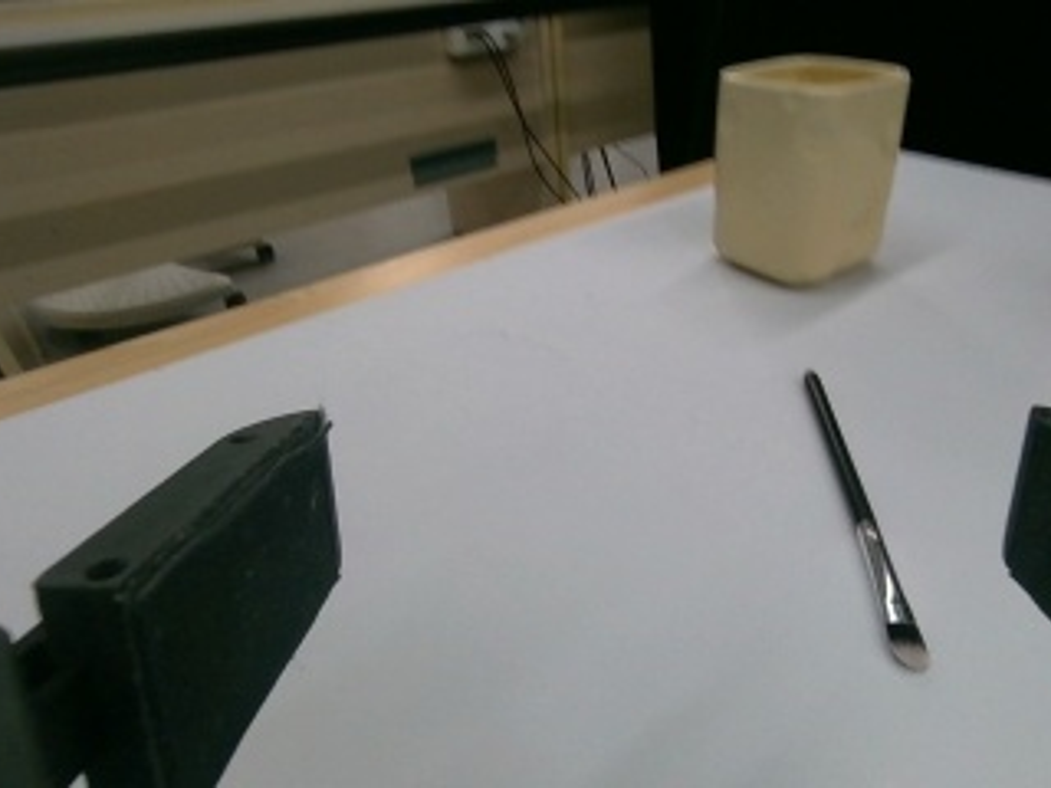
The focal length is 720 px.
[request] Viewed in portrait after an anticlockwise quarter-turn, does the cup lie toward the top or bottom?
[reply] Top
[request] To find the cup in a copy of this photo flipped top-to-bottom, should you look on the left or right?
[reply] Right
